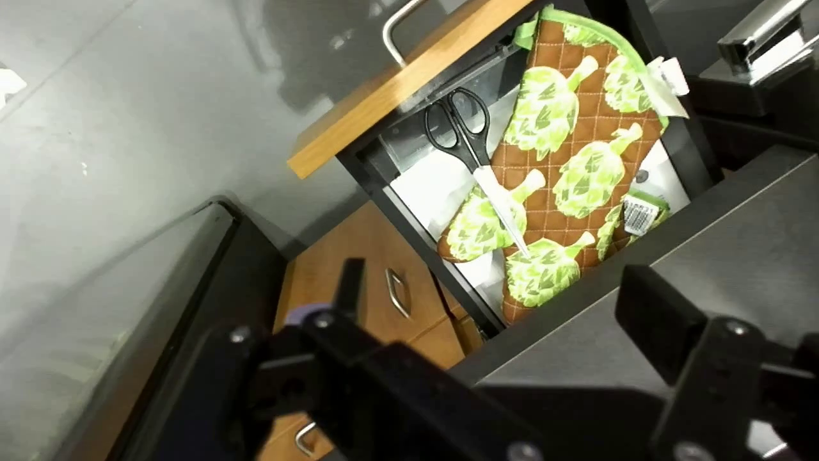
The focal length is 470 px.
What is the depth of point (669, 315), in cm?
13.3
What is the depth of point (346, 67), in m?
1.167
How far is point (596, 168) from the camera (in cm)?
42.7
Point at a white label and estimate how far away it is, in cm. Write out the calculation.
Position in the image: (641, 212)
Endpoints: (630, 233), (643, 200)
Span in the image = sqrt((643 - 630)^2 + (233 - 200)^2) = 35 px
Real span ≈ 3.4 cm
Depth = focal length * real span / span in the image = 470 * 3.4 / 35 = 45.7 cm
